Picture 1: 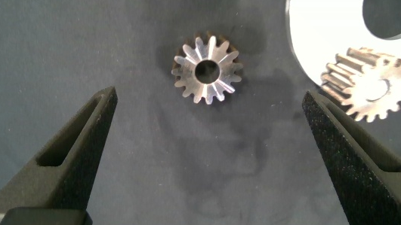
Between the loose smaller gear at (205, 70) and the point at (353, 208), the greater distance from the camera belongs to the loose smaller gear at (205, 70).
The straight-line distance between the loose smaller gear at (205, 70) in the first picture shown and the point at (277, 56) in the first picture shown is 5.5 cm.
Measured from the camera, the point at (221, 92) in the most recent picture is 15.7 cm away.
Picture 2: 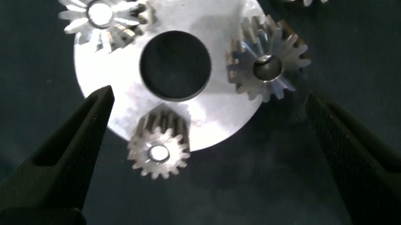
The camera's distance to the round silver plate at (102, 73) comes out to 16.7 cm.
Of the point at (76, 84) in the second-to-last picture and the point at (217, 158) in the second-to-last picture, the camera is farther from the point at (217, 158) in the second-to-last picture.
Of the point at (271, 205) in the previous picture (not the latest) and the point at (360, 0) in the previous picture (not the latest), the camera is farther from the point at (271, 205) in the previous picture (not the latest).
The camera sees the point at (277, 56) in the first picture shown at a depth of 17.2 cm.
